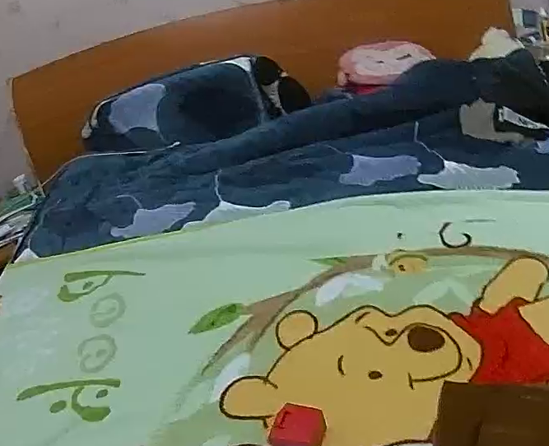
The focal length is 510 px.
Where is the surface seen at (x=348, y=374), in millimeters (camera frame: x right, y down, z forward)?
(99, 198, 642)

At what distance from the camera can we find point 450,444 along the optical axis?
0.422 meters

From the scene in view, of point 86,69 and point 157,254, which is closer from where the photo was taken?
point 157,254

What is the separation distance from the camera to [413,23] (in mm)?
1759

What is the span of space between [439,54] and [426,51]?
127 millimetres

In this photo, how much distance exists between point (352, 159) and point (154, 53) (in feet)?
2.919

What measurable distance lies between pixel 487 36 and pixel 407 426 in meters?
1.711

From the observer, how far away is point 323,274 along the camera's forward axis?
85.6 cm

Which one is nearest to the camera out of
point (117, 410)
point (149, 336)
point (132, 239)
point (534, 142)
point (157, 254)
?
point (117, 410)

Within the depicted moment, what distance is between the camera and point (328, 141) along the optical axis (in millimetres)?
1430

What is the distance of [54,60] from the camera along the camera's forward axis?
5.610 feet

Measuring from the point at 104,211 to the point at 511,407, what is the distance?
1172 mm

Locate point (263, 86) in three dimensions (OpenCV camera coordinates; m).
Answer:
(-0.035, -0.474, 1.700)

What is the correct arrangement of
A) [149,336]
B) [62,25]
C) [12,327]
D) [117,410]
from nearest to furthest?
[117,410] < [149,336] < [12,327] < [62,25]

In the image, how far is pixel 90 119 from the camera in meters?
1.725

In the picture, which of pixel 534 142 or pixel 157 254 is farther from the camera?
pixel 534 142

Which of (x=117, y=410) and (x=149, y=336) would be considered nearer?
(x=117, y=410)

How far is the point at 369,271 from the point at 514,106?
915mm

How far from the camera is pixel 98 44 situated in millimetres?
1711

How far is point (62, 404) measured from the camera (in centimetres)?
69.1

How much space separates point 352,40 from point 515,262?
121.2 cm

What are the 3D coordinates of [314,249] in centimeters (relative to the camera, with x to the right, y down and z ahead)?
(7.3, 4.9, 93.0)

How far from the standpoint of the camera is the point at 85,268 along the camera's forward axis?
3.476 feet
